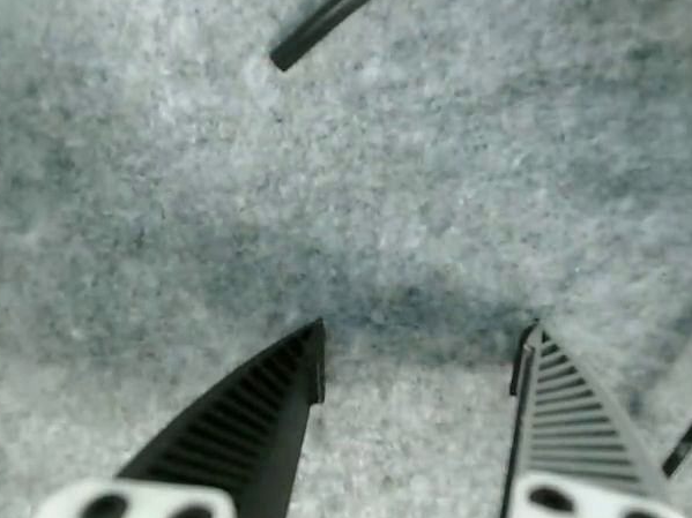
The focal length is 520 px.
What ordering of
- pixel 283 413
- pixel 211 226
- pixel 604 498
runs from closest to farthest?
pixel 604 498, pixel 283 413, pixel 211 226

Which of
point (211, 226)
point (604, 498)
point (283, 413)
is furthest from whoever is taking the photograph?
point (211, 226)

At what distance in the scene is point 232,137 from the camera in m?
0.115

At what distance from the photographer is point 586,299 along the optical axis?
115 mm

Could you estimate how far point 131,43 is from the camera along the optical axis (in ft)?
0.370

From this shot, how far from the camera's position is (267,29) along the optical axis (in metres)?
0.110

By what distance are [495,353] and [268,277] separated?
5.5cm

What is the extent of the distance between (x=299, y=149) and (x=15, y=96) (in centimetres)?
6.4

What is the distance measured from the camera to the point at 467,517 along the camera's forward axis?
0.130 meters

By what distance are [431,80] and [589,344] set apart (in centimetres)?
6.8

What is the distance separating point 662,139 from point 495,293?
4.6 centimetres

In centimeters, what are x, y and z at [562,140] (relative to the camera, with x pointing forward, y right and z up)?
(10.9, 4.5, 2.5)

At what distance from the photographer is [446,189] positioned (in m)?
0.113

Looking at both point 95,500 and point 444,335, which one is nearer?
point 95,500

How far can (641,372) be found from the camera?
11.8 centimetres

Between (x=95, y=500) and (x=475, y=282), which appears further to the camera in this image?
(x=475, y=282)

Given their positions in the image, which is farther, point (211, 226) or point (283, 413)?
point (211, 226)

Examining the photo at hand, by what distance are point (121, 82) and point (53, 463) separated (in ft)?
0.318

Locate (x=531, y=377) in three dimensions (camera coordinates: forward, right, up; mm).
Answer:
(99, 35, -23)

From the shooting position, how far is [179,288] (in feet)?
0.400

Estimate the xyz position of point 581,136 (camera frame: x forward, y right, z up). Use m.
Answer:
(0.109, 0.049, 0.025)

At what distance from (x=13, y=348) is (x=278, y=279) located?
6.8 cm

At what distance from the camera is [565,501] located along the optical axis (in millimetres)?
72
